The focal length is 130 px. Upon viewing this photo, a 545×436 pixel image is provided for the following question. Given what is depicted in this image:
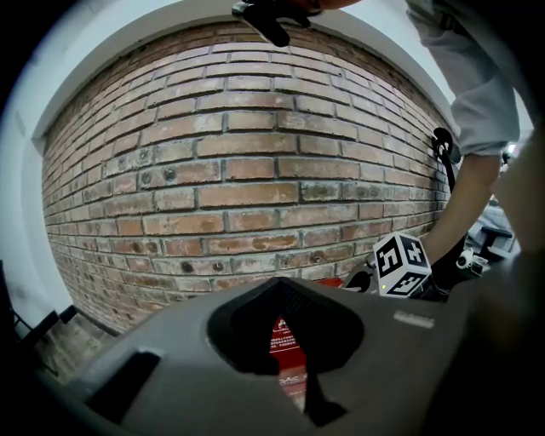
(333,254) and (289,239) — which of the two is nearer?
(289,239)

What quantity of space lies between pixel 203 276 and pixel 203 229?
13.4 cm

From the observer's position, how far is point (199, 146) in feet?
0.820

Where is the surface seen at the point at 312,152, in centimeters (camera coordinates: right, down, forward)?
(9.2, -15.8, 29.1)

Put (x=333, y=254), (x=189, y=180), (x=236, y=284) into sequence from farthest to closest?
(x=333, y=254)
(x=236, y=284)
(x=189, y=180)

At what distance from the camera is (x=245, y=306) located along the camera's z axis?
0.204ft

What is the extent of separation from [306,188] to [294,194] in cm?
3.4

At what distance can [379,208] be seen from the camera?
35.2cm

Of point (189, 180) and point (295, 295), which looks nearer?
point (295, 295)

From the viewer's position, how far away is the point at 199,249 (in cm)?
29.0

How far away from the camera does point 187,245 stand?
0.283 meters

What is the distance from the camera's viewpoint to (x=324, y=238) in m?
0.336

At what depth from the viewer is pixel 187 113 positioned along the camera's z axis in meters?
0.228

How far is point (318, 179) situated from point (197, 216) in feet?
1.008

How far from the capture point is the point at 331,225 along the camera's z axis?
0.333 meters

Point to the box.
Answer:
(283, 341)

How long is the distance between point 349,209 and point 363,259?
0.628ft

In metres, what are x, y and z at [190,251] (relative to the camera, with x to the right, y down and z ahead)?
(-0.215, 0.089, 0.287)
